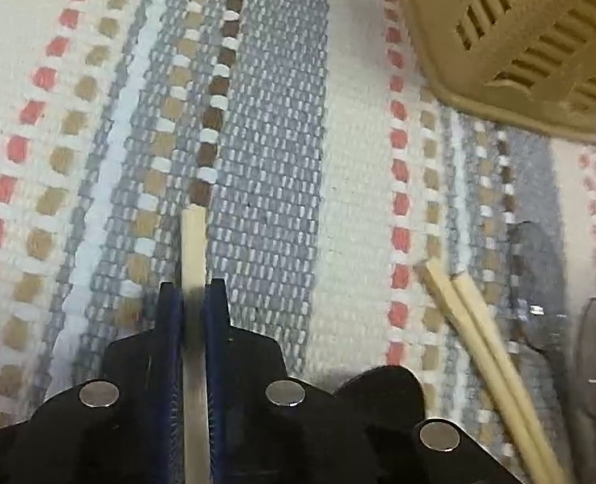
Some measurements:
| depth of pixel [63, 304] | 0.119 meters |
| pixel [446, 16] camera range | 0.184 meters |
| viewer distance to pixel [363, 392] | 0.127 meters |
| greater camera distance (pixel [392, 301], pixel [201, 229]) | pixel [392, 301] |
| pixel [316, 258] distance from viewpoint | 0.152 meters |
